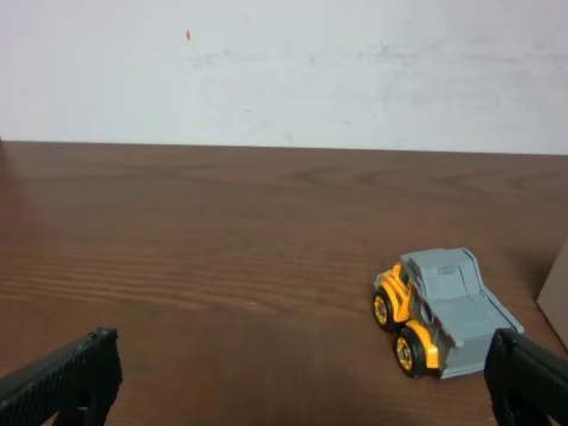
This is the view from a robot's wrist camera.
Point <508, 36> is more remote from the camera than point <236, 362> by 21 cm.
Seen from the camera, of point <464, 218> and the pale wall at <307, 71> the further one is the pale wall at <307, 71>.
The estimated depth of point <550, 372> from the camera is 7 cm.
